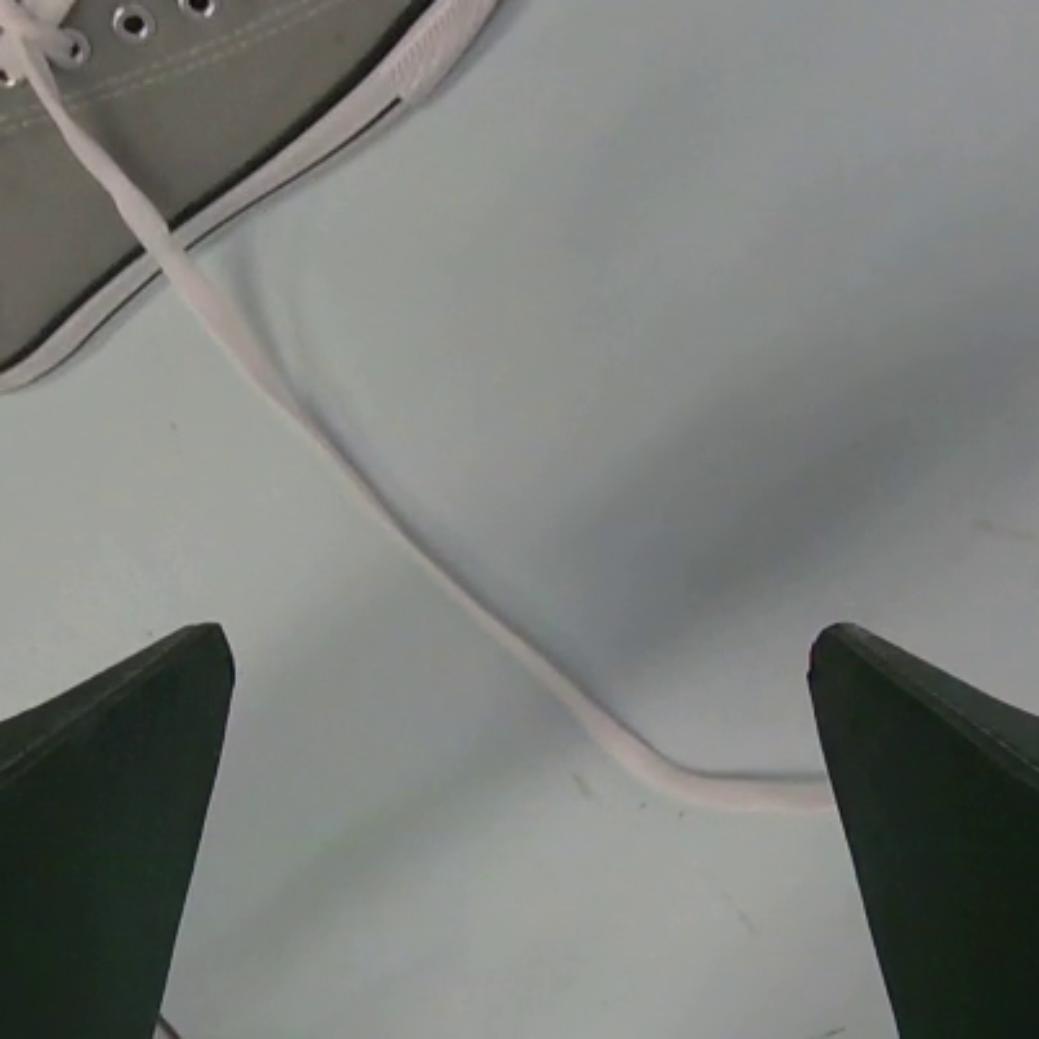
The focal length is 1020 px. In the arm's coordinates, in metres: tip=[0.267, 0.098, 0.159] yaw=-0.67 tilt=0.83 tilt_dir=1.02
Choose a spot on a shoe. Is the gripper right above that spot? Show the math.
Shoe: pixel (133, 76)
Spot straight below the gripper: (593, 553)
Error right in the image ≈ -0.108 m
Error up in the image ≈ 0.122 m
Image right, in the arm's axes = (cos(yaw), sin(yaw)) = (cos(-0.67), sin(-0.67)) = (0.784, -0.621)
Image up, in the arm's axes = (-sin(yaw), cos(yaw)) = (0.621, 0.784)
Move = error right · image right + error up · image up = -0.108 · (0.784, -0.621) + 0.122 · (0.621, 0.784) = (-0.009, 0.163) m
New position = tip + move = (0.267, 0.098) + (-0.009, 0.163) = (0.258, 0.261) m
Distance to move = √((-0.009)² + 0.163²) = 0.163 m
Lined up (within 0.02 m)? 0.163 ≥ 0.02, so no
